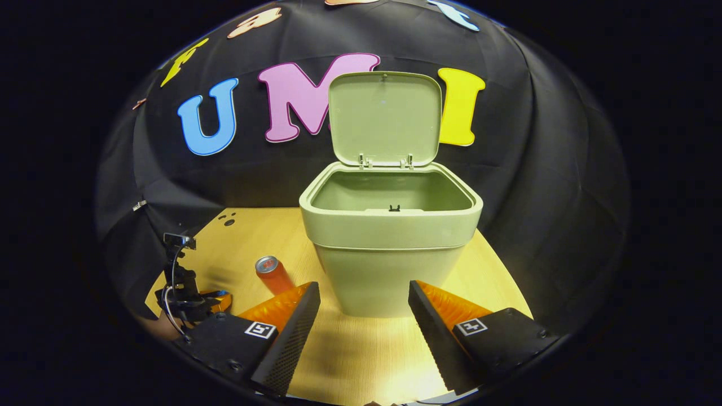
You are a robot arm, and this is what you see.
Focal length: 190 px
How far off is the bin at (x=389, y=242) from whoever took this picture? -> 16.7 centimetres
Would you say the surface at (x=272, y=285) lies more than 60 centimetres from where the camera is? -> no
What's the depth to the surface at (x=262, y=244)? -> 54.2 centimetres
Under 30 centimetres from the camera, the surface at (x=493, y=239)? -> no
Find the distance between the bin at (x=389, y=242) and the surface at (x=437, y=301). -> 8.0 centimetres
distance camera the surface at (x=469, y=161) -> 51.6 centimetres
